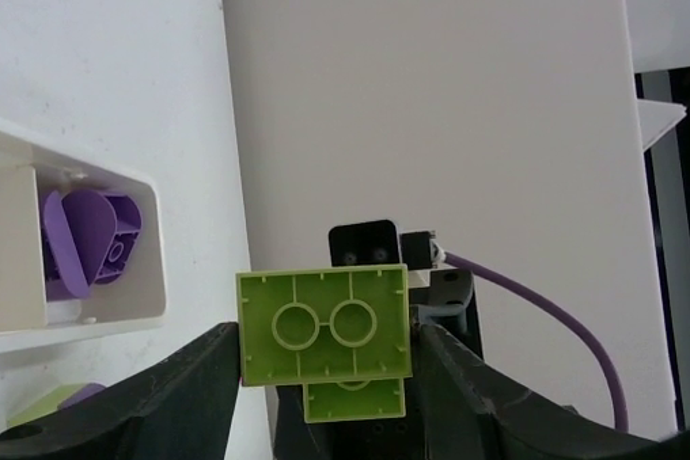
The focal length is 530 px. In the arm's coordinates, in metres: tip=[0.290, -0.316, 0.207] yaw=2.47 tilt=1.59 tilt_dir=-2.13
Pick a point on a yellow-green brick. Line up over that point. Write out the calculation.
Yellow-green brick: at (323, 327)
Where the gripper would land: (336, 334)
Offset right in the image ≈ -0.002 m
Offset up in the image ≈ 0.002 m
Image right, in the arm's axes = (cos(yaw), sin(yaw)) = (cos(2.47), sin(2.47)) = (-0.783, 0.622)
Image up, in the arm's axes = (-sin(yaw), cos(yaw)) = (-0.622, -0.783)
Move = offset right × image right + offset up × image up = -0.002 × (-0.783, 0.622) + 0.002 × (-0.622, -0.783) = (0.000, -0.003) m
New position = tip + move = (0.290, -0.316) + (0.000, -0.003) = (0.290, -0.319) m
Distance to move = √(0.000² + (-0.003)²) = 0.003 m
Lined up before the move (within 0.02 m)? 0.003 < 0.02, so yes
